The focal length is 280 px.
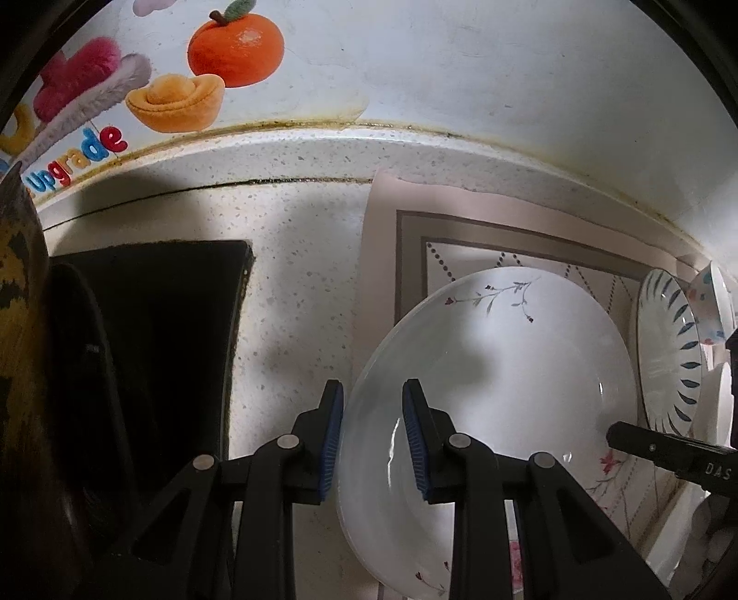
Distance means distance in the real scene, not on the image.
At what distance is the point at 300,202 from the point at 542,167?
0.202 metres

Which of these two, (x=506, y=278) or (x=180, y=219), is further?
(x=180, y=219)

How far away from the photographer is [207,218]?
190 millimetres

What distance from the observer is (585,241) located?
0.698 feet

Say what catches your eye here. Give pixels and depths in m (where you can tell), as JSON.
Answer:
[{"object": "speckled counter", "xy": [300, 259], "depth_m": 0.186}, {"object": "patterned mat", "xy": [466, 231], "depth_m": 0.202}, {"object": "white floral plate", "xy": [498, 383], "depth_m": 0.151}, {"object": "small patterned bowl", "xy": [713, 300]}, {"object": "dark pan", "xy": [19, 300]}, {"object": "black cooktop", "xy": [162, 333], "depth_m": 0.159}]

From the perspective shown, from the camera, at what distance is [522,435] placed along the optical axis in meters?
0.146

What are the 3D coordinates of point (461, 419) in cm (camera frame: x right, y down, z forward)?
(5.0, 6.0, 14.6)

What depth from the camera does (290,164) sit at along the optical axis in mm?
190

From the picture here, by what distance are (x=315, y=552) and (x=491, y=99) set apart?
324 mm

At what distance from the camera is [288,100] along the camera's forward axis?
0.486ft

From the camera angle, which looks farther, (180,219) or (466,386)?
(180,219)

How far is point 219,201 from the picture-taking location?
0.195 meters

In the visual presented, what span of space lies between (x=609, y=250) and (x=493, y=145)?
172 mm

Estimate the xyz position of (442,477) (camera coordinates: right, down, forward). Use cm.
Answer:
(1.9, 4.5, 6.7)

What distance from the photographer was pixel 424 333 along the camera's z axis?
0.132m

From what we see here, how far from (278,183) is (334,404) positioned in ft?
0.603

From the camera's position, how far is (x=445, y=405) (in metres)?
0.146

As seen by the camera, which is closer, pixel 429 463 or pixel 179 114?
pixel 429 463
